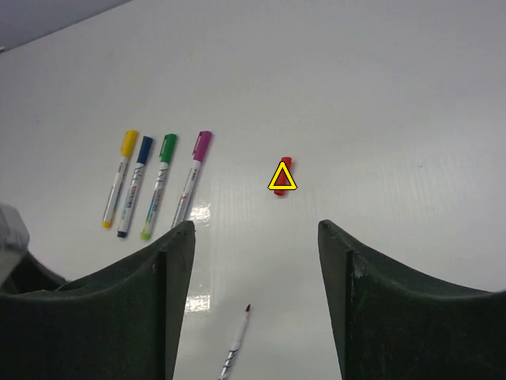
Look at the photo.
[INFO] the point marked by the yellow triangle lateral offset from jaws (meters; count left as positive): -0.027
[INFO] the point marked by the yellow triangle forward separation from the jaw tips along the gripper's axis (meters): 0.143
